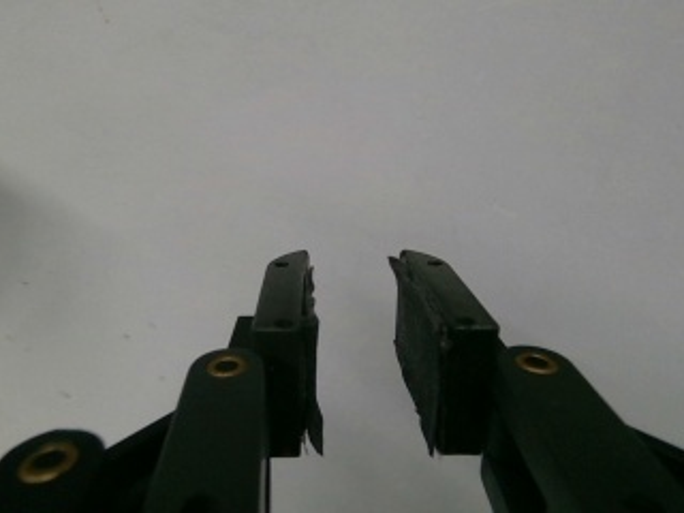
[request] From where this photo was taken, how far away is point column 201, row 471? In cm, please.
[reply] 5.2 cm
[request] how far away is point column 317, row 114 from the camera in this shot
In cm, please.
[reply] 21.2 cm
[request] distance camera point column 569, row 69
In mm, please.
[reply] 219 mm
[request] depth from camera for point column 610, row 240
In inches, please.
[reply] 6.9 in
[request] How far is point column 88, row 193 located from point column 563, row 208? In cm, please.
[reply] 19.6 cm
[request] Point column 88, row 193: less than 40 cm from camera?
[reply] Yes
